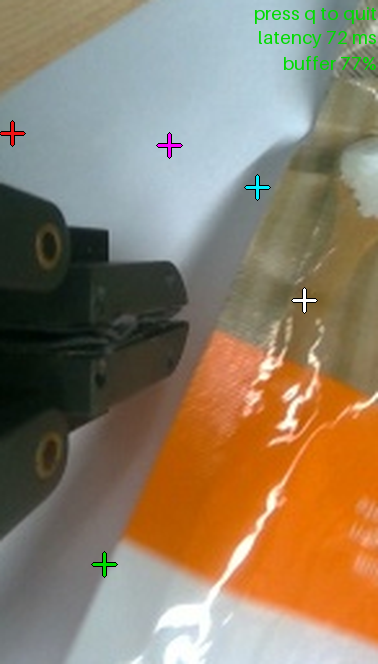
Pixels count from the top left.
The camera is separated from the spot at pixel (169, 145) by 0.13 m.
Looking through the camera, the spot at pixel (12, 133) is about 0.12 m away.
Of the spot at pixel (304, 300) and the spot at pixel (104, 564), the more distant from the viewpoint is the spot at pixel (104, 564).
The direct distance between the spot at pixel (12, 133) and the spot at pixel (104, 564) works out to 0.10 m.
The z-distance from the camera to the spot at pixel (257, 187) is 0.14 m.
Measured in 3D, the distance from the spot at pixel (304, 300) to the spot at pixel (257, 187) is 0.04 m.
